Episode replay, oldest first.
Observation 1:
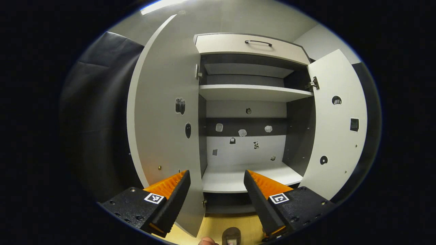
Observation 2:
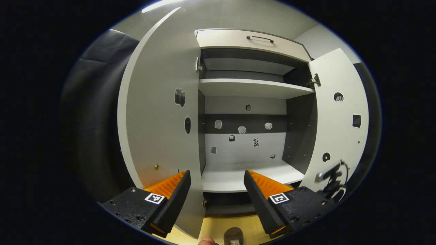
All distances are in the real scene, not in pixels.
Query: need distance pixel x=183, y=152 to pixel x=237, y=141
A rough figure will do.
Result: 429 mm
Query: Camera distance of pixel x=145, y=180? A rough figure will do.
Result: 80 mm
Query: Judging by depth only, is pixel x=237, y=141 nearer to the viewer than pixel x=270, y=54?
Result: nope
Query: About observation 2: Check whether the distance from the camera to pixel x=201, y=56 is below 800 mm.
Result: yep
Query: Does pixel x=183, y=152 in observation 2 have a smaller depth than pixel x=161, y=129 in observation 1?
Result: nope
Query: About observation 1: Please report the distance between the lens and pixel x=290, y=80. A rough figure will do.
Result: 460 mm
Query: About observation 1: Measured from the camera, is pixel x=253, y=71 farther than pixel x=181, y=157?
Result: yep
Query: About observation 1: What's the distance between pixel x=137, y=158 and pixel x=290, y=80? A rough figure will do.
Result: 696 mm
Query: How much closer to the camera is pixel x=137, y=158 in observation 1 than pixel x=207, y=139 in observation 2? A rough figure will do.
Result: 506 mm
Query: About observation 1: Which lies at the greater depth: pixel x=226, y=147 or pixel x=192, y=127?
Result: pixel x=226, y=147
